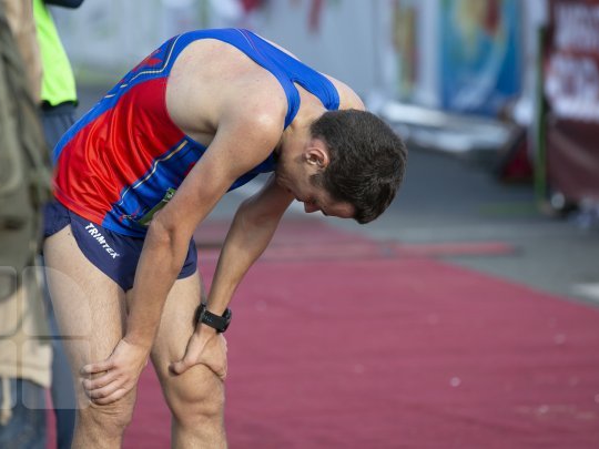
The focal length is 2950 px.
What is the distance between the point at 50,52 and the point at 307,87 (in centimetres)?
177

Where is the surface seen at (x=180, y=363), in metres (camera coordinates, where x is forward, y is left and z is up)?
(7.75, 0.31, -0.36)

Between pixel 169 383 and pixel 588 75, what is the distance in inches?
613

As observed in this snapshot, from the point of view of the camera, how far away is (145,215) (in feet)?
25.0

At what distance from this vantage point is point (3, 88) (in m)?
4.47

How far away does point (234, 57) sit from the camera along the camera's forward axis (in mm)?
7106

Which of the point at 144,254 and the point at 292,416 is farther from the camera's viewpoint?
the point at 292,416

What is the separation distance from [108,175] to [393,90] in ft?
105

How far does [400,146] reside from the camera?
690 centimetres

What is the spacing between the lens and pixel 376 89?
1593 inches

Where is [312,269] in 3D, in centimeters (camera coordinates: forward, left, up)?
(1902, -8, -29)

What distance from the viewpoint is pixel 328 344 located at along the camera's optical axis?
1421 centimetres

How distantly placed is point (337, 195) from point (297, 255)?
43.4ft

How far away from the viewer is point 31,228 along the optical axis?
4.63m

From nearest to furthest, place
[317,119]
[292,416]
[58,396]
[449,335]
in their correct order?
1. [317,119]
2. [58,396]
3. [292,416]
4. [449,335]

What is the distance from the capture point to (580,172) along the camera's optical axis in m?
23.7

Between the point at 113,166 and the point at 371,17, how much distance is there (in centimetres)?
3276

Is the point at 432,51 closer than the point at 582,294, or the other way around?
the point at 582,294

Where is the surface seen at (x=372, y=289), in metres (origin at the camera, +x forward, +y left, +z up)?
(17.37, -0.43, -0.39)

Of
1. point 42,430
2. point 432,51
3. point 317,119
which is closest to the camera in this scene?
point 42,430

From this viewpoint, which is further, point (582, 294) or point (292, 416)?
point (582, 294)

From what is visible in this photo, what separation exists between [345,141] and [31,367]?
1691 mm

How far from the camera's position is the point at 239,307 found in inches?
636
